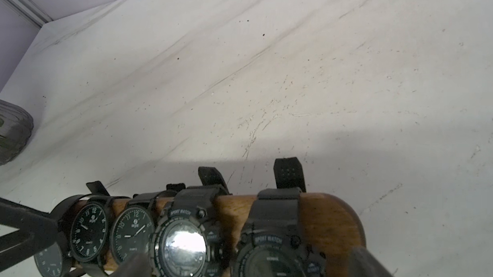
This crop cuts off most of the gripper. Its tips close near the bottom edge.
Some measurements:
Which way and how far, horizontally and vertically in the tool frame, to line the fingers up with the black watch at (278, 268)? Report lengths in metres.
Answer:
Right 0.016 metres, down 0.044 metres.
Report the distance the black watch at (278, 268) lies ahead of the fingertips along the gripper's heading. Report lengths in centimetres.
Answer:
2.9 centimetres.
